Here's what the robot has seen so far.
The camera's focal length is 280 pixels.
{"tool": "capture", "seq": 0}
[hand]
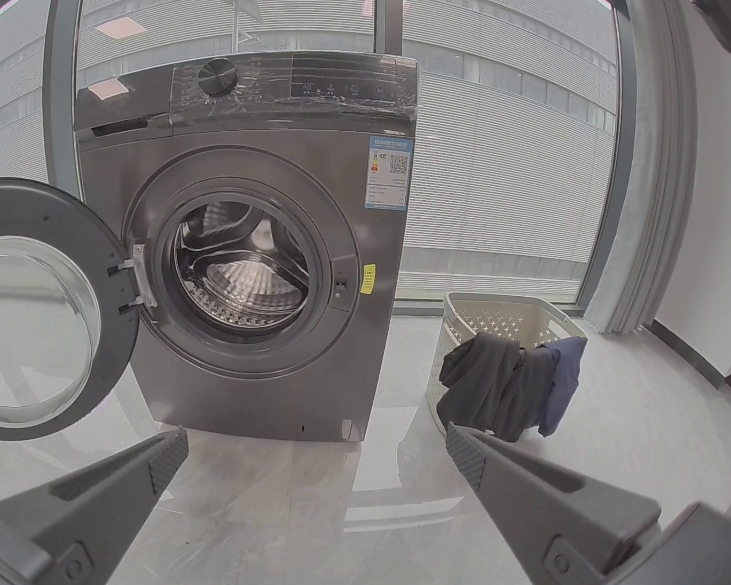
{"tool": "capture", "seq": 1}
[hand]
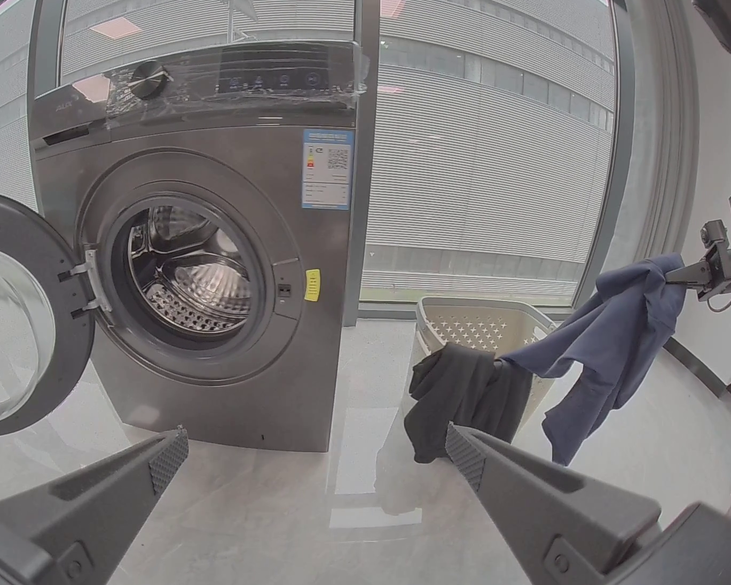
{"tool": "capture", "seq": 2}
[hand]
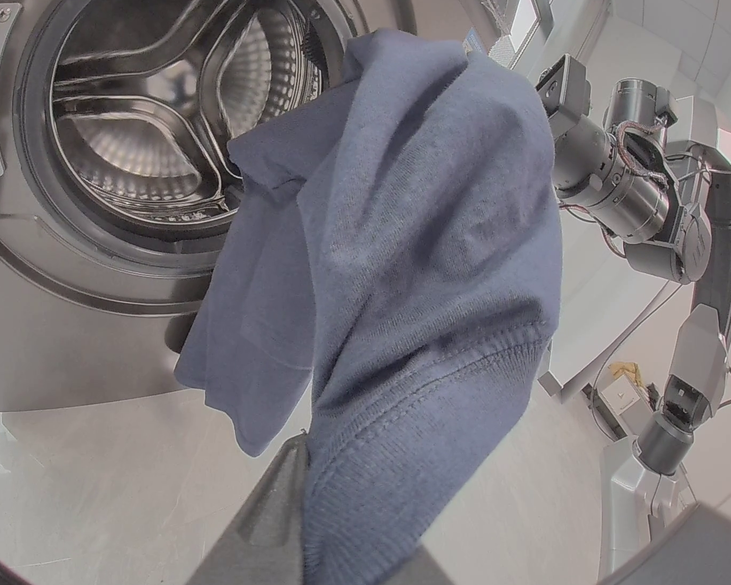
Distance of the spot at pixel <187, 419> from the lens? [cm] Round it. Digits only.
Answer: 40
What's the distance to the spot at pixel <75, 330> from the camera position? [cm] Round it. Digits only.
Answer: 20
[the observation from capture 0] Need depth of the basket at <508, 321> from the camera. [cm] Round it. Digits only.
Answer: 88
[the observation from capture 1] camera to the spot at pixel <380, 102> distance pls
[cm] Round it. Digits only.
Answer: 99
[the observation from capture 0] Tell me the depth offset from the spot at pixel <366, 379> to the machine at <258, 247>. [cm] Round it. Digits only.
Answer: 12
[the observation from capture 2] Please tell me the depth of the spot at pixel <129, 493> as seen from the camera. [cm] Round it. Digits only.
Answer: 26
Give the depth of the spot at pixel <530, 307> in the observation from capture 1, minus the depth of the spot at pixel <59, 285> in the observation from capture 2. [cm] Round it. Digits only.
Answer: 61
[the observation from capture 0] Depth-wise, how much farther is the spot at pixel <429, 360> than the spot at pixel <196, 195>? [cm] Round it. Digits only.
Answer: 70
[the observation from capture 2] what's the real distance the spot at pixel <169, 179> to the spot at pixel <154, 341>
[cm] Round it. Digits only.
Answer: 32
